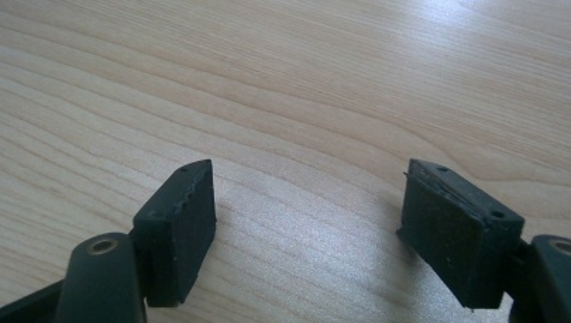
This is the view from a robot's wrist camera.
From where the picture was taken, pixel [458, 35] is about 156 millimeters away.
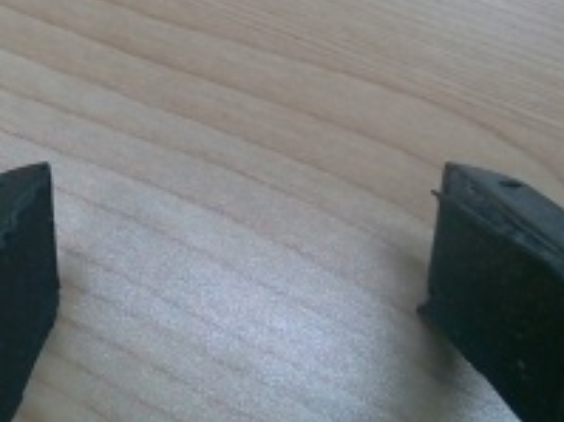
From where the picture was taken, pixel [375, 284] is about 111 millimeters away.
